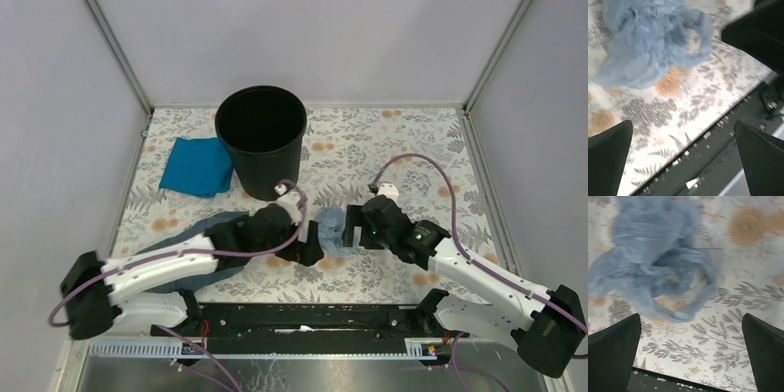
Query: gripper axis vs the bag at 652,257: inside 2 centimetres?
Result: No.
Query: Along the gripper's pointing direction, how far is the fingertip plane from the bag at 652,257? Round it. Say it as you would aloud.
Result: Six centimetres.
